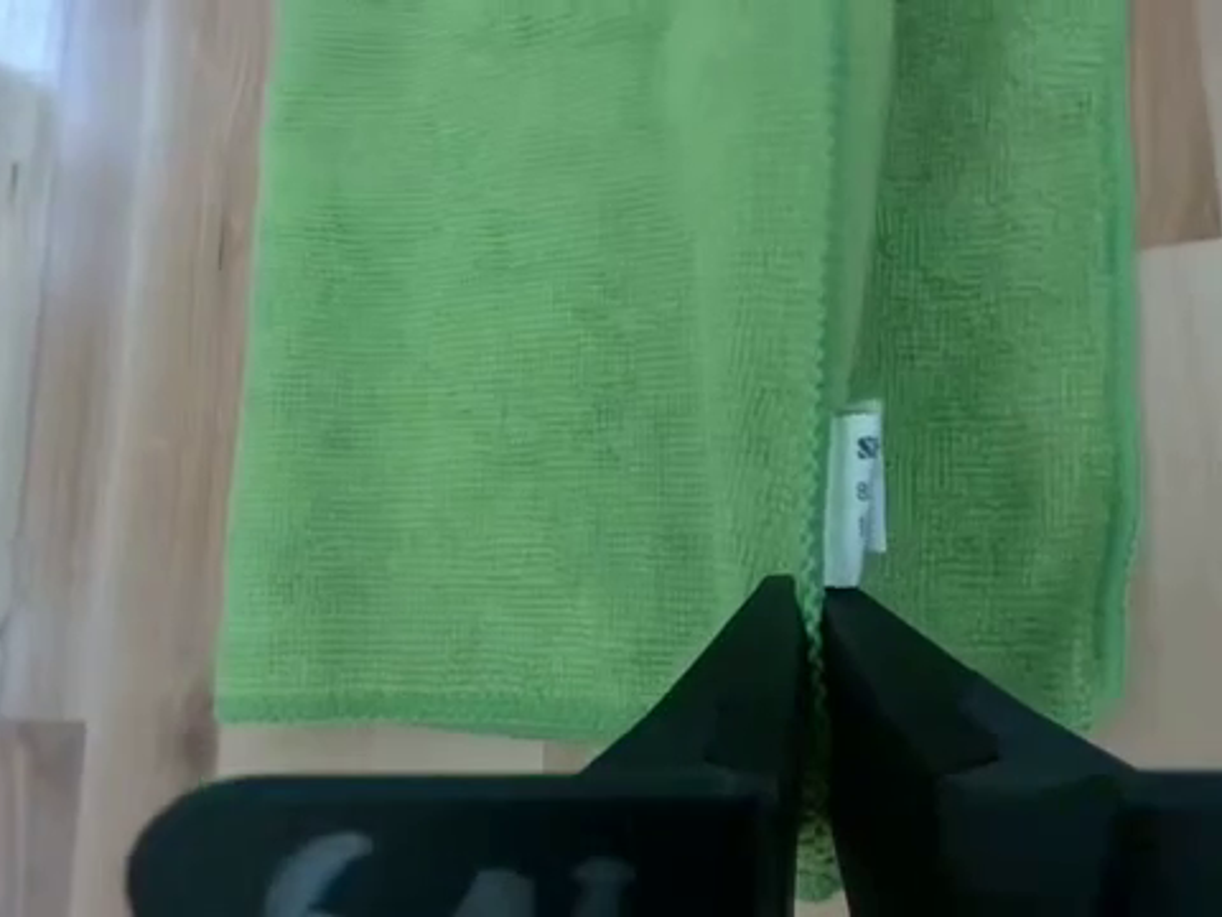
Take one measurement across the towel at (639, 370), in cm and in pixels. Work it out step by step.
Actual size ~ 18.6 cm
Opposite edges: (248, 370), (1129, 370)
Size in pixels = 1129 - 248 = 881 px
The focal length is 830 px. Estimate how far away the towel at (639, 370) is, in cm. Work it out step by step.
Distance = focal length * actual size / size in pixels = 830 * 18.6 / 881 = 17.5 cm
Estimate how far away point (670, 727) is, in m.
0.065
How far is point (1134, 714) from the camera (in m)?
0.140
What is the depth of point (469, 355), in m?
0.176
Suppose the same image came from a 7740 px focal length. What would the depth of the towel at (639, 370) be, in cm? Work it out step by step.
Distance = focal length * actual size / size in pixels = 7740 * 18.6 / 881 = 163.4 cm
